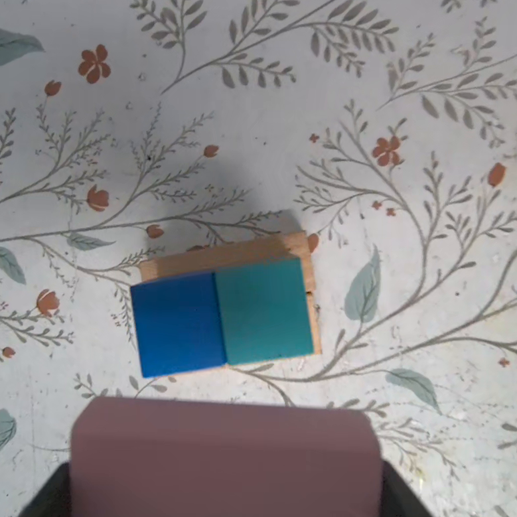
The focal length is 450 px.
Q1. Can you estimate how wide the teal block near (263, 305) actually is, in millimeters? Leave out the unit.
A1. 28

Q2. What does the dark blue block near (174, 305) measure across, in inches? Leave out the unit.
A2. 1.1

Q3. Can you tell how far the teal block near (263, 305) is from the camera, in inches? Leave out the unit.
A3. 5.8

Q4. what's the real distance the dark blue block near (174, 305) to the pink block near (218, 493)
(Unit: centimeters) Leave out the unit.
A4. 7.0

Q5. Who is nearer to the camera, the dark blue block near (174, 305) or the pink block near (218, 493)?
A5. pink block

